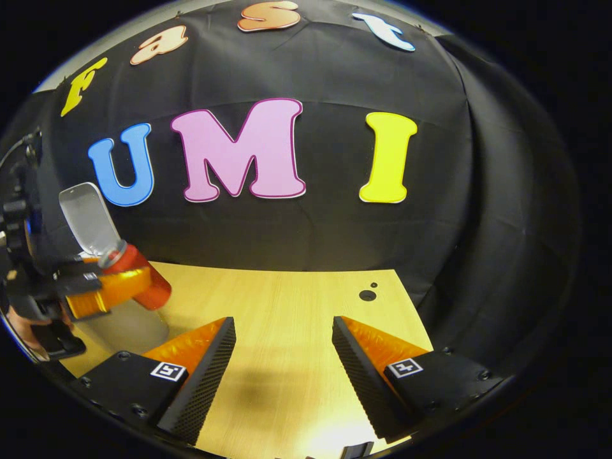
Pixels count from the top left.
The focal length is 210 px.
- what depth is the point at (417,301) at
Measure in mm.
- 839 mm
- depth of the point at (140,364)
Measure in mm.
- 49 mm
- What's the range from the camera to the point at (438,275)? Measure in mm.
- 770 mm
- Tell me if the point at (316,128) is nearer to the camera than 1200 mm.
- Yes
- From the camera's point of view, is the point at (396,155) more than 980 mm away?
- No
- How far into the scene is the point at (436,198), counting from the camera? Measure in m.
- 0.605 m
